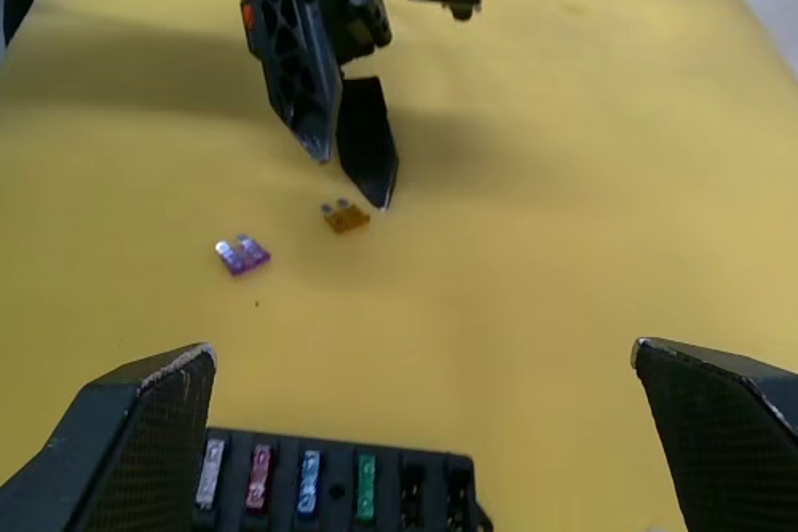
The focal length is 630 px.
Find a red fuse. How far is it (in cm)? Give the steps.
Pixel: (262, 454)
Opposite edges: (255, 511), (262, 444)
Apparent size = sqrt((262 - 255)^2 + (511 - 444)^2) = 67 px
True size: about 2.1 cm
Distance = focal length * true size / apparent size = 630 * 2.1 / 67 = 19.7 cm
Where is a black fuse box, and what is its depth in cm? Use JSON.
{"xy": [393, 526], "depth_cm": 19.0}
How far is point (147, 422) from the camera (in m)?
0.07
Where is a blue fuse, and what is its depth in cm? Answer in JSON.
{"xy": [312, 457], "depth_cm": 19.8}
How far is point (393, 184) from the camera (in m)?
0.31
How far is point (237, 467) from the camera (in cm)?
19.3
